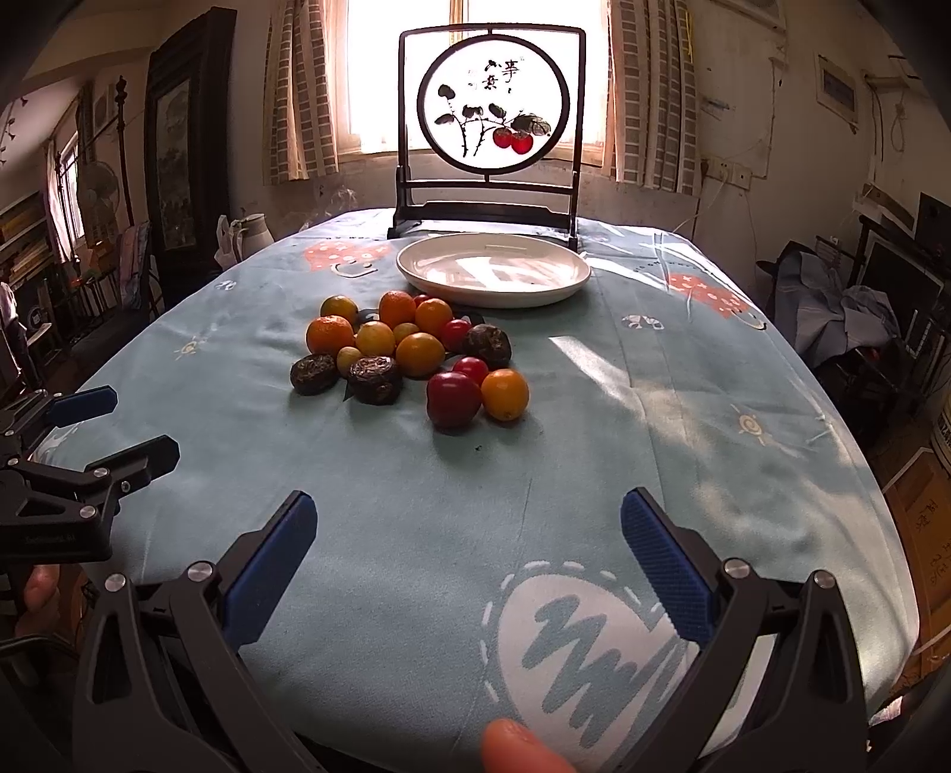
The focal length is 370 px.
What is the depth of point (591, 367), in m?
0.309
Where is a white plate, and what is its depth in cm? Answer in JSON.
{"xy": [474, 269], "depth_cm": 49.4}
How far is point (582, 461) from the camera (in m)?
0.226
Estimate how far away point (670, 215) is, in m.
1.052
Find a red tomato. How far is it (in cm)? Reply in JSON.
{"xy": [453, 331], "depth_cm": 33.1}
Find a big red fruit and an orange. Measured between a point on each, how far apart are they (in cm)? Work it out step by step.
Big red fruit: at (453, 398), depth ≈ 24.5 cm
Orange: at (503, 387), depth ≈ 25.3 cm
Gap in the image plane ≈ 3.5 cm
Depth gap = 25.3 - 24.5 = 0.8 cm
Distance = √(gap in the image plane² + depth gap²) = √(3.5² + 0.8²) = 3.6 cm
